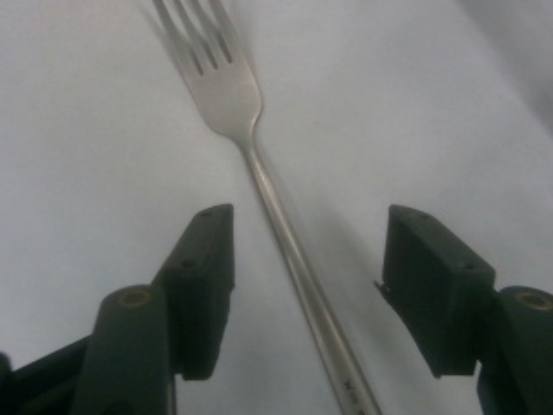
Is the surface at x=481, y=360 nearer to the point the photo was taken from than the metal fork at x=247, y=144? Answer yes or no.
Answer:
yes
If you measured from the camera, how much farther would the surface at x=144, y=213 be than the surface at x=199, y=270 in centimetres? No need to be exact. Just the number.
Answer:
7
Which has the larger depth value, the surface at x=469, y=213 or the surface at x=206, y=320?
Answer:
surface at x=469, y=213
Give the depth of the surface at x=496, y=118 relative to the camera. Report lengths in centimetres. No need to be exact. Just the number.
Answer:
13
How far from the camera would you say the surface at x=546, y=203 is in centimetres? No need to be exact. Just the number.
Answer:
13
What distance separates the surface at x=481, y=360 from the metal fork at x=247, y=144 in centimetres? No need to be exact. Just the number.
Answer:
10
